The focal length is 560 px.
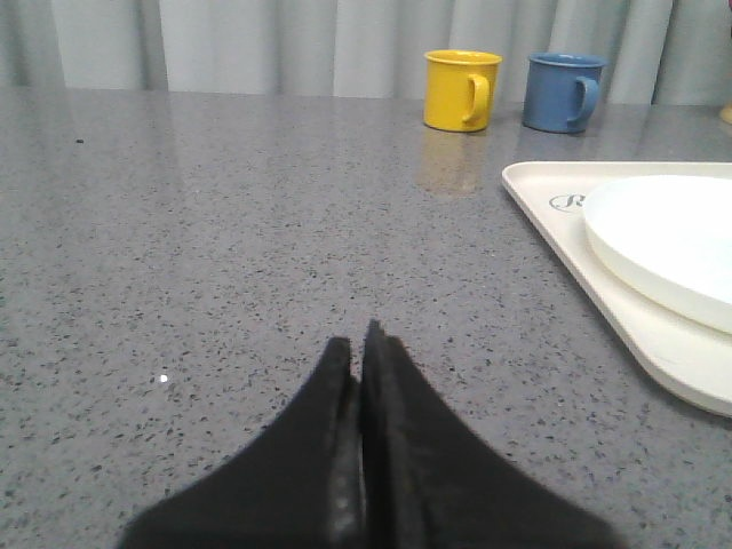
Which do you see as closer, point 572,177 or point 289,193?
point 289,193

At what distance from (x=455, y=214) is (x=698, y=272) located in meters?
0.143

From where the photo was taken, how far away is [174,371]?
22.3cm

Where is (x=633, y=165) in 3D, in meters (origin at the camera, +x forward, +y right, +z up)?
(0.443, 0.208, 0.066)

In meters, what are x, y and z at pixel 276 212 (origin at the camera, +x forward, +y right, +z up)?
(0.368, -0.060, 0.024)

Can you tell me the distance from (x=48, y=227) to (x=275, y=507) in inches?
13.07

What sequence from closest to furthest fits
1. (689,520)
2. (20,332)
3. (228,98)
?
(689,520), (20,332), (228,98)

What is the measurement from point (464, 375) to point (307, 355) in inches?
2.57

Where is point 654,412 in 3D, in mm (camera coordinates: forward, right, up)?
(211, 107, -61)

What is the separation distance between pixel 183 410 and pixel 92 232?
174 millimetres

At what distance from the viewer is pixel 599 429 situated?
0.202 metres

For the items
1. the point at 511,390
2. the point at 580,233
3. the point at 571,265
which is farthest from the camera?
the point at 580,233

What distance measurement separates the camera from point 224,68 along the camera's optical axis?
0.677m

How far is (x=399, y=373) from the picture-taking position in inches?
3.94

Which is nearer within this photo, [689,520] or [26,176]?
[689,520]

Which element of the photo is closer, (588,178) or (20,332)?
(20,332)

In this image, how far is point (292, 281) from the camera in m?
0.288

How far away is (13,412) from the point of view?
20.0 centimetres

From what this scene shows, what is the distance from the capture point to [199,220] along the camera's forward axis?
354 mm

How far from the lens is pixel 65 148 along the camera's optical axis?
0.474 m

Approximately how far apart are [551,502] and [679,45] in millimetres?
789

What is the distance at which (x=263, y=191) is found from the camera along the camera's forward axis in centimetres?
40.1

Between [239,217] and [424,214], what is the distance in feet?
0.397
